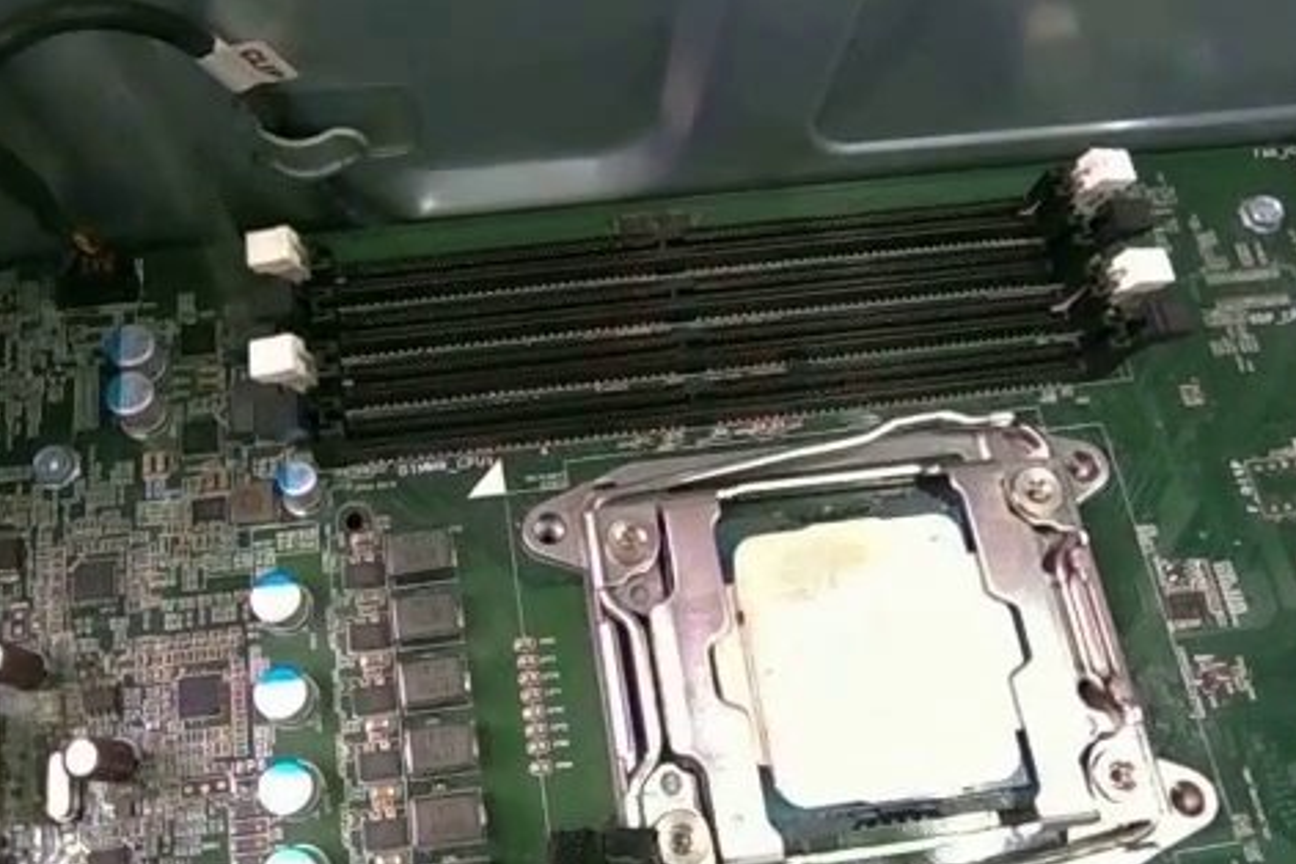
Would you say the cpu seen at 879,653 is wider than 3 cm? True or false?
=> true
